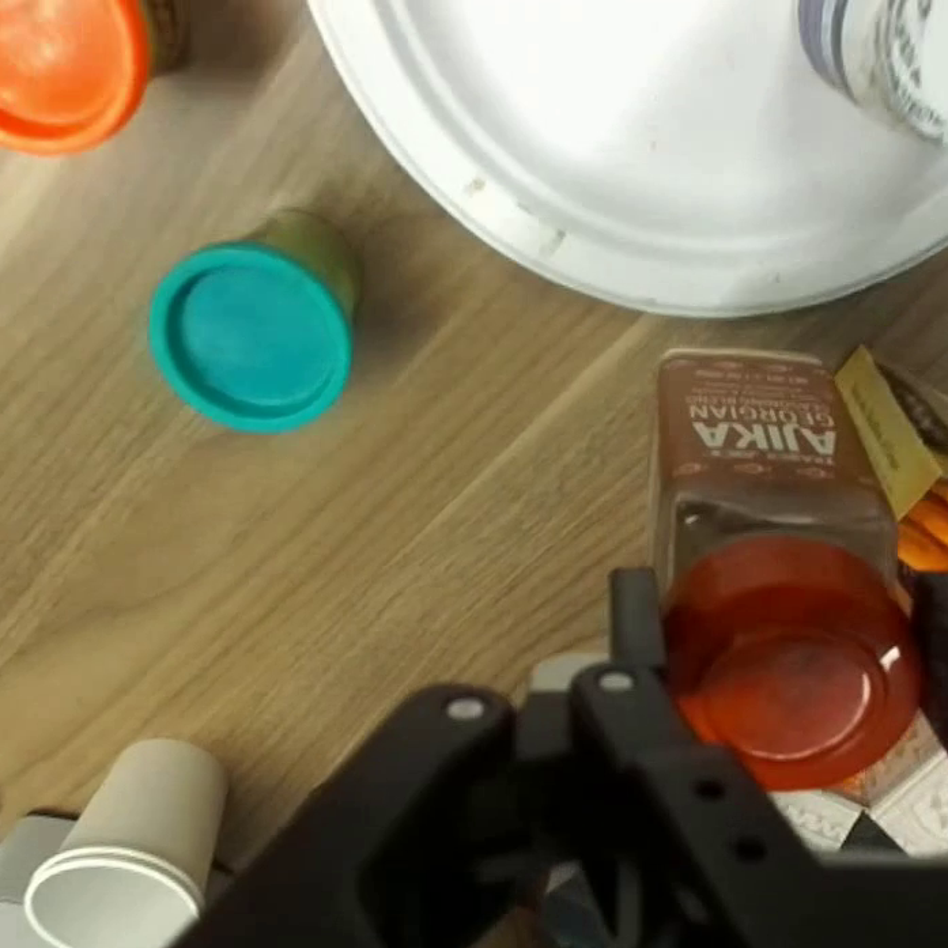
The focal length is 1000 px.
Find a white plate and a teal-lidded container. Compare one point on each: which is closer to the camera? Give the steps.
White plate: pixel (624, 131), depth: about 28.0 cm
Teal-lidded container: pixel (256, 297), depth: about 25.3 cm
Comparison: 25.3 < 28.0
Closer: teal-lidded container
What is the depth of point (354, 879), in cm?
9.0
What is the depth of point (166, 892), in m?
0.37
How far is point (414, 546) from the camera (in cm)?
35.9
